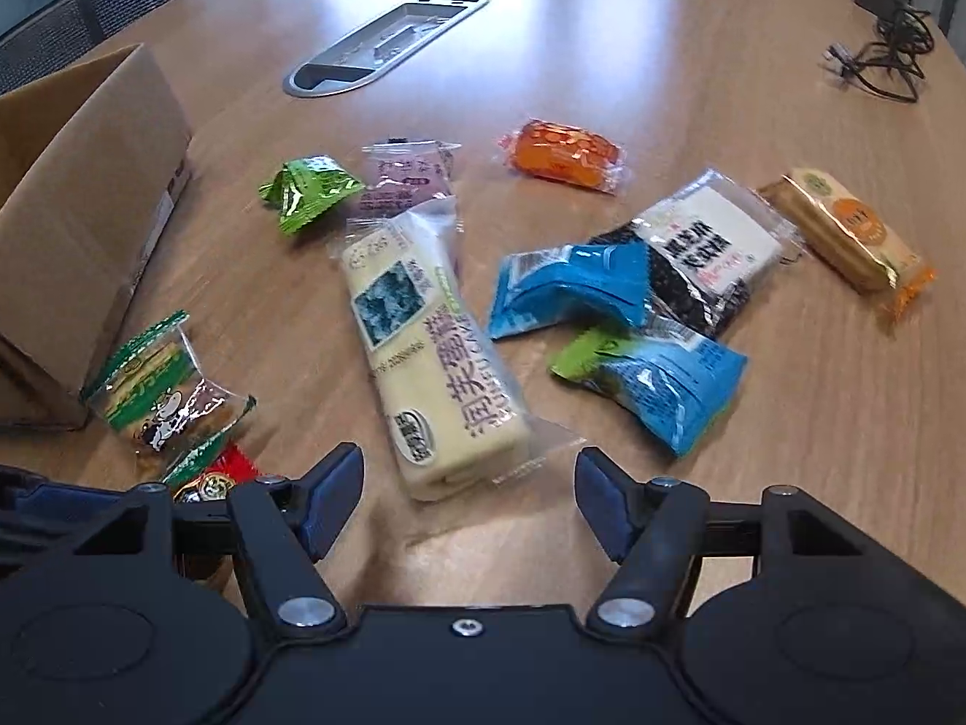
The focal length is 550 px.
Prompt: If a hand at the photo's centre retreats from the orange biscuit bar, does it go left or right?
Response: left

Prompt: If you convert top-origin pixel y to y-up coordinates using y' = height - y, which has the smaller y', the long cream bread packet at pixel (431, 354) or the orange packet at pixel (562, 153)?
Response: the long cream bread packet

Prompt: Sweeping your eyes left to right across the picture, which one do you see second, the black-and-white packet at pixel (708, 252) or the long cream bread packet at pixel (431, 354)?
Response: the black-and-white packet

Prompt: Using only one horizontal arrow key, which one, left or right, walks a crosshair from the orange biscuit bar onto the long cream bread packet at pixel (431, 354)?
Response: left

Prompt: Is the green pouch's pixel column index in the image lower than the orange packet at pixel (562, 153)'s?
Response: yes

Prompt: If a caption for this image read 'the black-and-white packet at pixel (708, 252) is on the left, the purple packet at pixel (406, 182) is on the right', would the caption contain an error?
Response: yes

